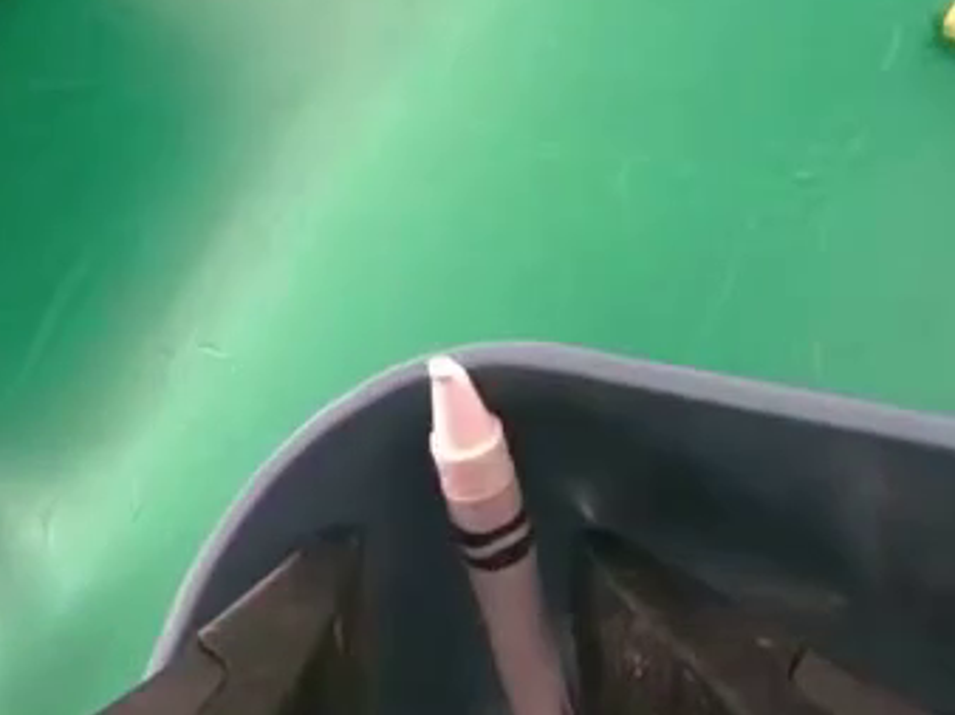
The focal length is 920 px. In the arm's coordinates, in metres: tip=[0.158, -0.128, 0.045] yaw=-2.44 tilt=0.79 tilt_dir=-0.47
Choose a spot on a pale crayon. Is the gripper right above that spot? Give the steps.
Pale crayon: at (484, 555)
Spot straight below the gripper: (471, 566)
Gap right in the image ~ 0.004 m
Gap up in the image ~ 0.000 m
Image right, in the arm's axes = (cos(yaw), sin(yaw)) = (cos(-2.44), sin(-2.44)) = (-0.764, -0.645)
Image up, in the arm's axes = (-sin(yaw), cos(yaw)) = (0.645, -0.764)
Move = gap right * image right + gap up * image up = 0.004 * (-0.764, -0.645) + 0.000 * (0.645, -0.764) = (-0.003, -0.003) m
New position = tip + move = (0.158, -0.128) + (-0.003, -0.003) = (0.155, -0.131) m
Length of the move = sqrt((-0.003)**2 + (-0.003)**2) = 0.004 m
Lined up (within 0.02 m)? 0.004 < 0.02, so yes
